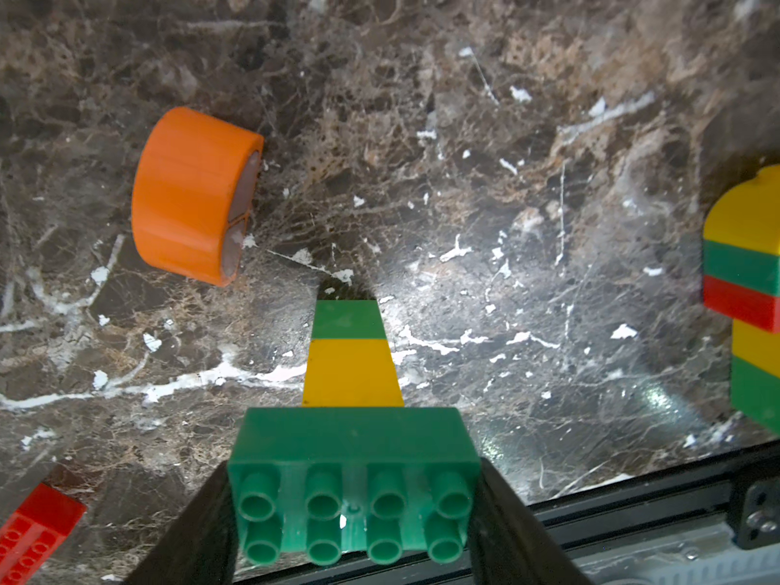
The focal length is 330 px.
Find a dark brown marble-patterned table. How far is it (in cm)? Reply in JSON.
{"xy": [494, 151], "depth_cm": 14.7}
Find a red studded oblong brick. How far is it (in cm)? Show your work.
Location: (27, 531)
Opposite edges: (5, 524), (47, 559)
Size in pixels = √((47 - 5)² + (559 - 524)²) = 55 px
Actual size ≈ 3.1 cm
Distance from the camera = focal length · actual size / size in pixels = 330 · 3.1 / 55 = 18.6 cm
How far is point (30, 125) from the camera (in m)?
0.14
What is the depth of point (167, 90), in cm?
13.4
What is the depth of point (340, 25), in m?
0.13
